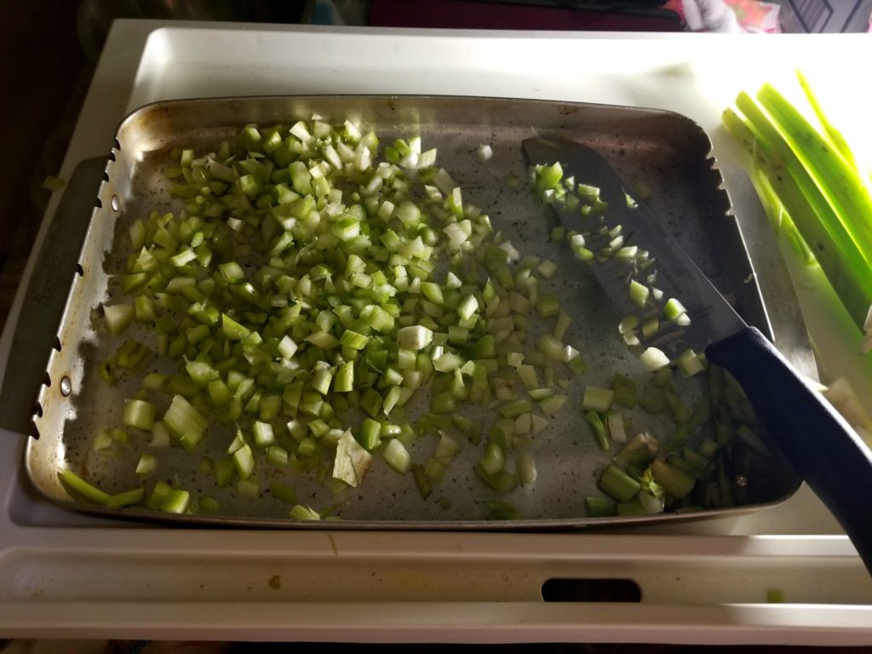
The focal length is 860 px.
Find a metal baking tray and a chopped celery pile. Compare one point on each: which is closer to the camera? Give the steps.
Metal baking tray: pixel (507, 206), depth ~ 50.1 cm
Chopped celery pile: pixel (370, 336), depth ~ 44.7 cm
Comparison: 44.7 < 50.1
Answer: chopped celery pile
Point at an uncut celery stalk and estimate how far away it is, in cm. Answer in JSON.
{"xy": [828, 123], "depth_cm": 48.8}
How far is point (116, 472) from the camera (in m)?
0.415
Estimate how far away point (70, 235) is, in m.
0.447
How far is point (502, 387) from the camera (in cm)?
44.3
